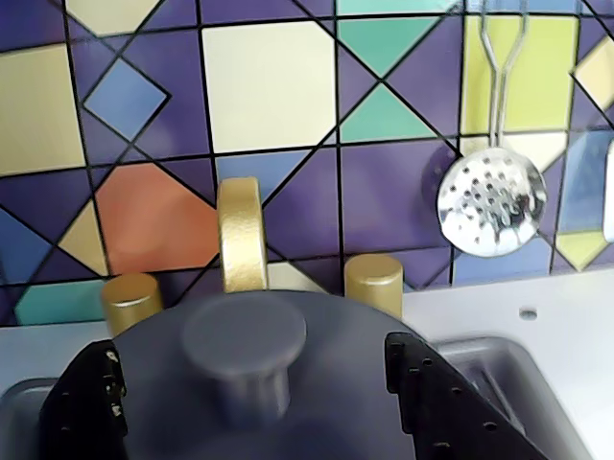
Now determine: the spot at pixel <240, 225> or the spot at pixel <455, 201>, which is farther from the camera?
spot at pixel <455, 201>
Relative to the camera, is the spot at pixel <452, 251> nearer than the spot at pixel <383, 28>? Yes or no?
no
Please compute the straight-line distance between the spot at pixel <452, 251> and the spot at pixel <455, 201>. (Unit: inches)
1.6
